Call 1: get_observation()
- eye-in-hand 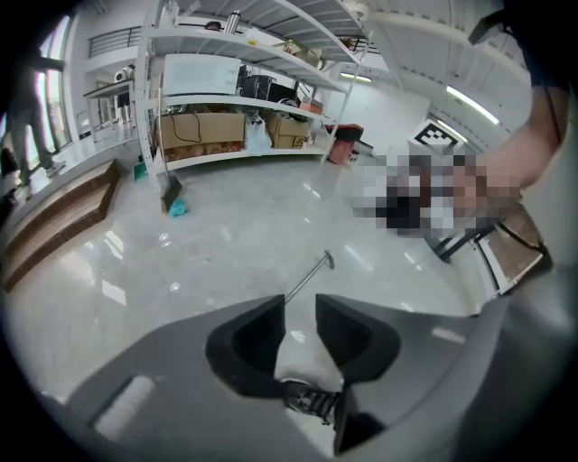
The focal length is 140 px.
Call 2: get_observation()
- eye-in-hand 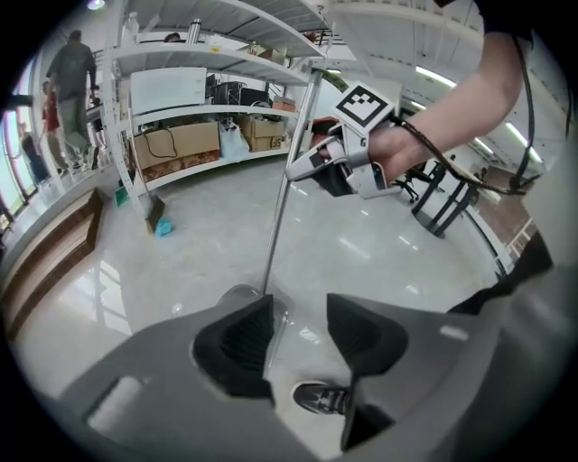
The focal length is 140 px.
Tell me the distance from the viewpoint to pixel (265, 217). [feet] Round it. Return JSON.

{"answer_ft": 3}

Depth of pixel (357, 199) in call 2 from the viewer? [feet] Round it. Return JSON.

{"answer_ft": 4}

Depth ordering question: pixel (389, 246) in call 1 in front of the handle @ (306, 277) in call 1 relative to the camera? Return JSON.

{"answer": false}

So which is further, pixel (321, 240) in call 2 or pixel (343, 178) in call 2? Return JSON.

{"answer": "pixel (321, 240) in call 2"}

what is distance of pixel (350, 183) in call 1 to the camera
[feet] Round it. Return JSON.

{"answer_ft": 5}

